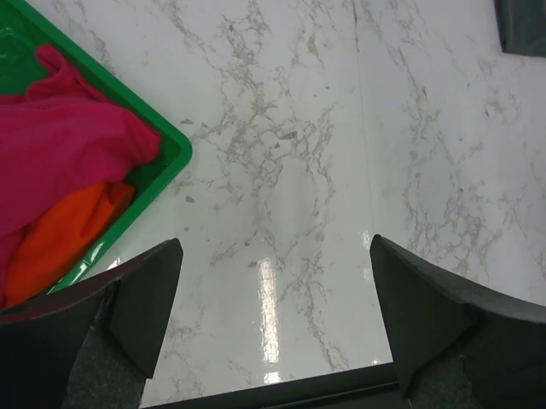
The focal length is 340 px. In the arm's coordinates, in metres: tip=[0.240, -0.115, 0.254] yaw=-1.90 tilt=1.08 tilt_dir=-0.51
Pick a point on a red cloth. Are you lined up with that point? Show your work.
Red cloth: pixel (66, 140)
Where the gripper would land if lowered vertically: (208, 257)
Offset right in the picture ≈ -0.128 m
Offset up in the picture ≈ 0.091 m
Picture right, in the arm's axes = (cos(yaw), sin(yaw)) = (cos(-1.90), sin(-1.90)) = (-0.323, -0.946)
Picture up, in the arm's axes = (-sin(yaw), cos(yaw)) = (0.946, -0.323)
Move = offset right × picture right + offset up × picture up = -0.128 × (-0.323, -0.946) + 0.091 × (0.946, -0.323) = (0.127, 0.092) m
Target = tip + move = (0.240, -0.115) + (0.127, 0.092) = (0.367, -0.023) m
Distance to move = √(0.127² + 0.092²) = 0.157 m
Lined up (within 0.02 m)? 0.157 ≥ 0.02, so no
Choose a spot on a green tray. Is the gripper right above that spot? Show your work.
Green tray: pixel (26, 29)
Where the gripper would land if lowered vertically: (208, 257)
Offset right in the picture ≈ -0.189 m
Offset up in the picture ≈ 0.218 m
Picture right, in the arm's axes = (cos(yaw), sin(yaw)) = (cos(-1.90), sin(-1.90)) = (-0.323, -0.946)
Picture up, in the arm's axes = (-sin(yaw), cos(yaw)) = (0.946, -0.323)
Move = offset right × picture right + offset up × picture up = -0.189 × (-0.323, -0.946) + 0.218 × (0.946, -0.323) = (0.267, 0.108) m
Target = tip + move = (0.240, -0.115) + (0.267, 0.108) = (0.507, -0.007) m
Distance to move = √(0.267² + 0.108²) = 0.288 m
Lined up (within 0.02 m)? 0.288 ≥ 0.02, so no
